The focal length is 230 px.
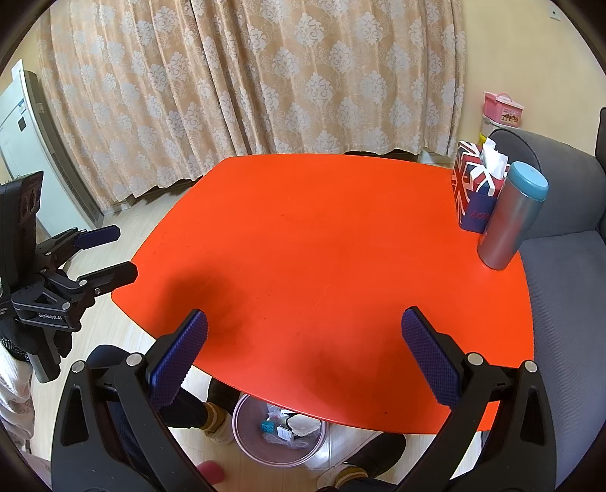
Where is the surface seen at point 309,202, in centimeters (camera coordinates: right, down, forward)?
(1.2, -8.1, 43.5)

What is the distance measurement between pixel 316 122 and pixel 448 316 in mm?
1137

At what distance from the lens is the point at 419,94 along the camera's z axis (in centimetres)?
89.3

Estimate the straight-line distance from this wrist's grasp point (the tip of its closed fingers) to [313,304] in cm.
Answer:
17.0

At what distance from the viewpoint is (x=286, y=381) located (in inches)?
9.08

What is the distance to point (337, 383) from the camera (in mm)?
221

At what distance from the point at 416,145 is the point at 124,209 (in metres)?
2.321

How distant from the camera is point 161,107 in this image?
95.4cm

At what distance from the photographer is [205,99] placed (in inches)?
38.37

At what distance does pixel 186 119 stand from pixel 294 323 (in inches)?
48.77

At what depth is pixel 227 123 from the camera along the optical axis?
1.068 m

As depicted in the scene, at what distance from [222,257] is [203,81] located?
41.41 inches

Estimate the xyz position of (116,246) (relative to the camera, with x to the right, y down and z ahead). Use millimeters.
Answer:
(-1391, 10, 1325)

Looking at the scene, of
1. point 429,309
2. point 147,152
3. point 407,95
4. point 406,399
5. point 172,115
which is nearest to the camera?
point 406,399

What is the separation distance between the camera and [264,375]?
23.8 cm

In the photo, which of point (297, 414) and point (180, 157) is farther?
point (180, 157)

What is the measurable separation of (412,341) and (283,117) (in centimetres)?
122.7

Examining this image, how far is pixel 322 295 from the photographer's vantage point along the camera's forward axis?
0.302 metres

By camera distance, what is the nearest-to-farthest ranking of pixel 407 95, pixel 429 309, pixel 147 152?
1. pixel 429 309
2. pixel 407 95
3. pixel 147 152

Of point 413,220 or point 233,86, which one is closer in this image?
point 413,220

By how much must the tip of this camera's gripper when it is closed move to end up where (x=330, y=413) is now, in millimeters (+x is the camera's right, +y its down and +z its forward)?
(28, 141, 69)

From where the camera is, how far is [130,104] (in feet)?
2.990

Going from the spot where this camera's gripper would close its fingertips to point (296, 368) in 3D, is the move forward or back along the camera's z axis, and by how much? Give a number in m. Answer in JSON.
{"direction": "forward", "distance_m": 0.111}

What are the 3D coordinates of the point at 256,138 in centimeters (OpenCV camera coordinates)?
(-24.4, -56.1, 112.2)

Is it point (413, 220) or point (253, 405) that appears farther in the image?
point (253, 405)

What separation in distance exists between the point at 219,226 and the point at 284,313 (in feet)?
0.765

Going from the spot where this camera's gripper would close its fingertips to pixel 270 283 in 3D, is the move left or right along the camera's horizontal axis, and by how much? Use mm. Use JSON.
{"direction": "left", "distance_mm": 47}
